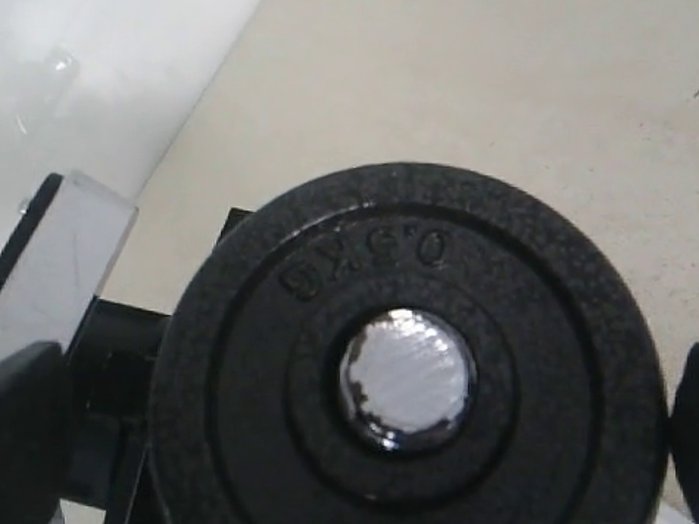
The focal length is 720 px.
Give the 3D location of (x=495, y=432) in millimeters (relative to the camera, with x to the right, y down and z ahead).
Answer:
(23, 27, 119)

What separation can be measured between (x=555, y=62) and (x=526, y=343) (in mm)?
415

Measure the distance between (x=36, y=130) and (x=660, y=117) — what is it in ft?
2.155

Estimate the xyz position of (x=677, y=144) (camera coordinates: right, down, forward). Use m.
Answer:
(0.183, -0.065, 0.396)

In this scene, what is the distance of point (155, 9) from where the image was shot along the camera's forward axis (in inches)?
32.54

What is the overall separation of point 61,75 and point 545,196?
0.581 meters

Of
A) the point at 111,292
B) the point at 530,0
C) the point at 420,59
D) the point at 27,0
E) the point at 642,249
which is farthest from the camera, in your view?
the point at 111,292

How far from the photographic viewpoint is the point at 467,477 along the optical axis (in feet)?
0.384

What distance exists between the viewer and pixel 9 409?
0.104 m

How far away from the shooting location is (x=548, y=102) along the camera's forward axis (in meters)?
0.482

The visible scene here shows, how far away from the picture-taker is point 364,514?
11.7cm

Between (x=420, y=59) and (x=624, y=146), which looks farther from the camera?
(x=420, y=59)

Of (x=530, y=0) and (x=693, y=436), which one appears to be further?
(x=530, y=0)

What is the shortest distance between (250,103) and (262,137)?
0.078m

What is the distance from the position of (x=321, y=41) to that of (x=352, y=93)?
0.124 metres

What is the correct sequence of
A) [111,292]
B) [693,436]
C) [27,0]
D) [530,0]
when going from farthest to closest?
[111,292], [27,0], [530,0], [693,436]

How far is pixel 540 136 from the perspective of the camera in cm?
47.3

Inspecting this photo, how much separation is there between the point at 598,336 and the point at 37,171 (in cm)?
81.0

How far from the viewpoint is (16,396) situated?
105 mm

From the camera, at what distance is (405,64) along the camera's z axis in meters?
0.630

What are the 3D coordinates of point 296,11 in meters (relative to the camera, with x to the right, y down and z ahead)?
(-0.064, -0.300, 0.850)

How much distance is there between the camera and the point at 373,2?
0.723 meters

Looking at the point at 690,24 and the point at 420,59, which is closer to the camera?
the point at 690,24
